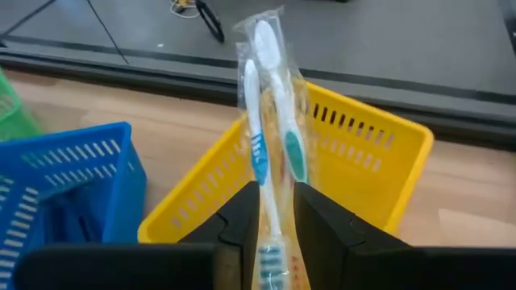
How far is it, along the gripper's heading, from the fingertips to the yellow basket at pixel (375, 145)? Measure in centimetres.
Close to 8.1cm.
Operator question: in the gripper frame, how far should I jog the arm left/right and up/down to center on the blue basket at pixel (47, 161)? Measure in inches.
Move the gripper 6.9in to the left and 1.1in down.
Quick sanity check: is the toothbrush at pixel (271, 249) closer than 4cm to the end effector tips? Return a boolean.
true
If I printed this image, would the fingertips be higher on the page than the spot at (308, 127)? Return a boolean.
False.
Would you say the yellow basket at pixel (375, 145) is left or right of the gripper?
For the yellow basket at pixel (375, 145), it's right.
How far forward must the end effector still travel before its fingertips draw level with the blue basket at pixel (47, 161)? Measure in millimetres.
Roughly 91mm.
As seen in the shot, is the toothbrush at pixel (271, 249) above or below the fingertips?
In the shot, the toothbrush at pixel (271, 249) is below the fingertips.
